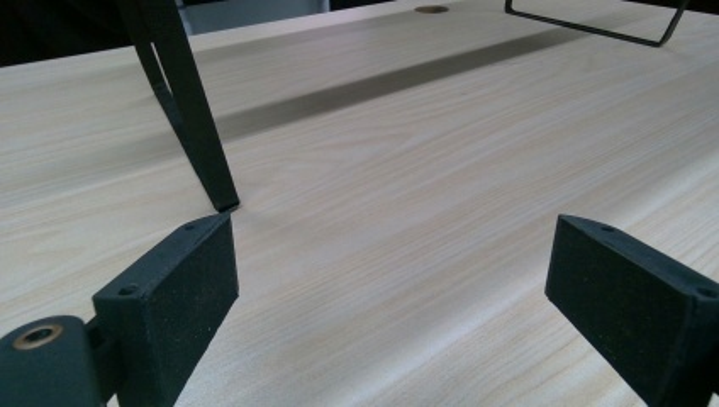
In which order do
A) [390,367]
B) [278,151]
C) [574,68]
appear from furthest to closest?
1. [574,68]
2. [278,151]
3. [390,367]

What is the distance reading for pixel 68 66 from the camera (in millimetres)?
421

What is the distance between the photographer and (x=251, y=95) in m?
0.34

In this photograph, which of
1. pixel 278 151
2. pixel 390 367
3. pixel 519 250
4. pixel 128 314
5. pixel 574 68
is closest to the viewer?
pixel 128 314

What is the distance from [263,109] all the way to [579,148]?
0.25 metres

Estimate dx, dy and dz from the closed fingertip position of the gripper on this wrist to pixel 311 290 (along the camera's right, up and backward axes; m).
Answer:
(-0.031, -0.032, -0.052)

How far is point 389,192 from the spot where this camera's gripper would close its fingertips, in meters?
0.11

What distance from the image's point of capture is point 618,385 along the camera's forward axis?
0.13 m

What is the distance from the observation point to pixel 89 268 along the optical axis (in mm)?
178

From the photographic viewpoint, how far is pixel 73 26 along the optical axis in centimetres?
168.6

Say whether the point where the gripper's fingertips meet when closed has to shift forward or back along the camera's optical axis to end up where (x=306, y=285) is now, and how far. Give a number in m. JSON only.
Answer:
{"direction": "forward", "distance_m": 0.055}

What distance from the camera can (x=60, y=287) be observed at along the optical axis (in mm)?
169

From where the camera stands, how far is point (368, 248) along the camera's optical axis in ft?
0.61

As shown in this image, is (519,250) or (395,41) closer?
(519,250)

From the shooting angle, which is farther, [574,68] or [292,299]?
[574,68]

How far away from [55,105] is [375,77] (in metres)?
0.30

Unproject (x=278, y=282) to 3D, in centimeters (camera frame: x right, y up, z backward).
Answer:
(-3.7, -3.6, -17.0)

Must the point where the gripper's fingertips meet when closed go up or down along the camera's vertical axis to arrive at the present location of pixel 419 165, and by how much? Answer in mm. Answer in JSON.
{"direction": "up", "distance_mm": 33}

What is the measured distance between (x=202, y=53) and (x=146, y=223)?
32.0cm

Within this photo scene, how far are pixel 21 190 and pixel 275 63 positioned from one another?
10.40 inches

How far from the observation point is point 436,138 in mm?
275

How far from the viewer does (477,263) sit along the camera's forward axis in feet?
0.58

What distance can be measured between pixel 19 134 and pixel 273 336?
294mm

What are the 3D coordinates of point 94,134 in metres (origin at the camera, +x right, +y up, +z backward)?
(-0.209, 0.055, -0.287)

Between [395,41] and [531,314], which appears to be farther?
[395,41]

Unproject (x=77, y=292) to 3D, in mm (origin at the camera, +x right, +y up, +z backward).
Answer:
(-129, -40, -166)

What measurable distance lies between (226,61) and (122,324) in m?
0.42
